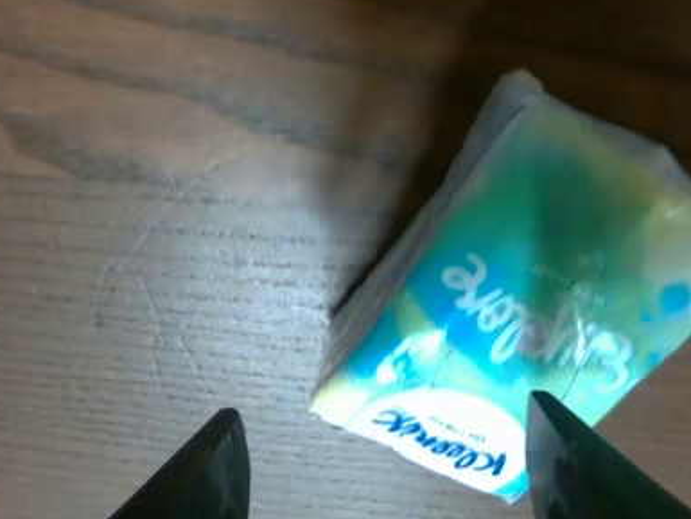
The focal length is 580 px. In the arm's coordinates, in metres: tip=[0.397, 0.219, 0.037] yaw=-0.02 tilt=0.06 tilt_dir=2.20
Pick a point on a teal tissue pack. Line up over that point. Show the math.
Teal tissue pack: at (562, 266)
Spot straight below the gripper: (374, 397)
Offset right in the image ≈ 0.031 m
Offset up in the image ≈ 0.028 m
Image right, in the arm's axes = (cos(yaw), sin(yaw)) = (cos(-0.02), sin(-0.02)) = (1.000, -0.020)
Image up, in the arm's axes = (-sin(yaw), cos(yaw)) = (0.020, 1.000)
Move = offset right × image right + offset up × image up = 0.031 × (1.000, -0.020) + 0.028 × (0.020, 1.000) = (0.032, 0.027) m
Target = tip + move = (0.397, 0.219) + (0.032, 0.027) = (0.429, 0.246) m
Length of the move = √(0.032² + 0.027²) = 0.042 m
Already lined up (within 0.02 m)? 0.042 ≥ 0.02, so no
